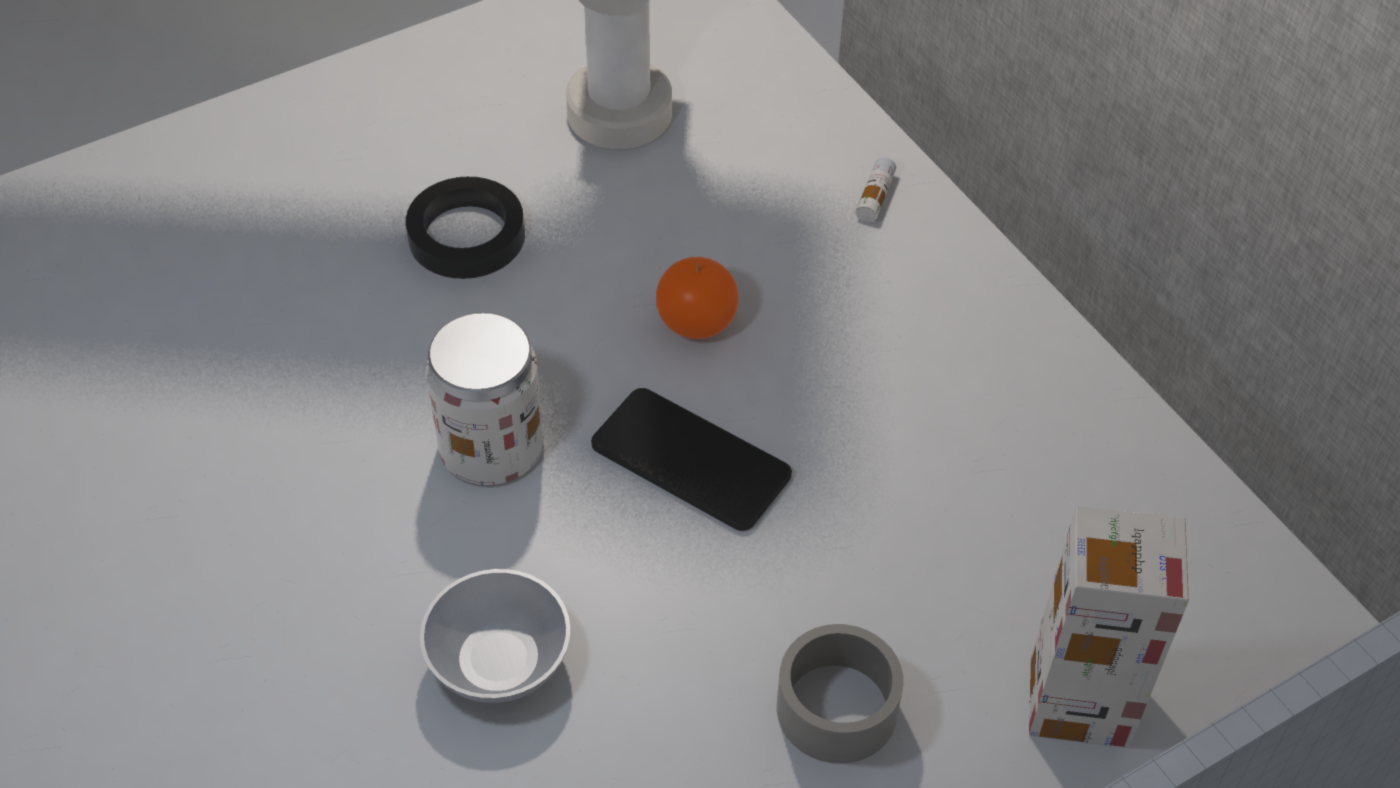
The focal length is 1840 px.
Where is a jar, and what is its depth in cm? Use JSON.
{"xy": [485, 399], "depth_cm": 144.4}
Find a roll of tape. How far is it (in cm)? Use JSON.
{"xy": [848, 654], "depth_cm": 141.4}
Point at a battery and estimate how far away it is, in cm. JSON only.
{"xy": [875, 190], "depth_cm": 172.7}
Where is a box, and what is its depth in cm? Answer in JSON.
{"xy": [1107, 625], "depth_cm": 126.3}
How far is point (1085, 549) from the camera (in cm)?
125.2
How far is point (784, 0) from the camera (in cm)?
302.9
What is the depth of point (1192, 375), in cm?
192.7
